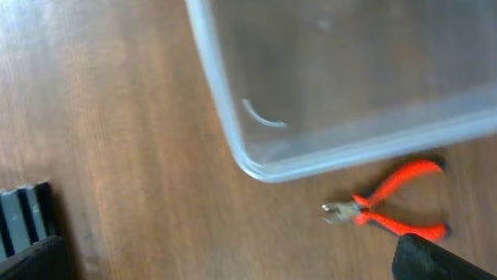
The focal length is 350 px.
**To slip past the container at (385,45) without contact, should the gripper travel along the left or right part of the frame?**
Left

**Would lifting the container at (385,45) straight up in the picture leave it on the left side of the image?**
No

